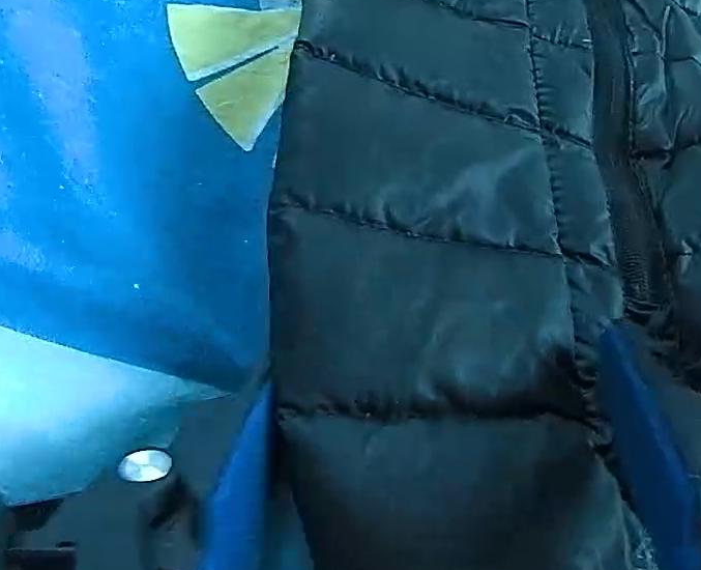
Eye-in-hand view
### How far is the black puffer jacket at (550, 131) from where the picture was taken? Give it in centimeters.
15.7

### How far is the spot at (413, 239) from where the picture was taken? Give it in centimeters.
13.2

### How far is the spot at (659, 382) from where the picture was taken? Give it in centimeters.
9.5

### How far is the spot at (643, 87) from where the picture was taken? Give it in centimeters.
17.1

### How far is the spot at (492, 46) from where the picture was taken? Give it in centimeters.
16.5

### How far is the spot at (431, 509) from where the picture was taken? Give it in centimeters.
10.7

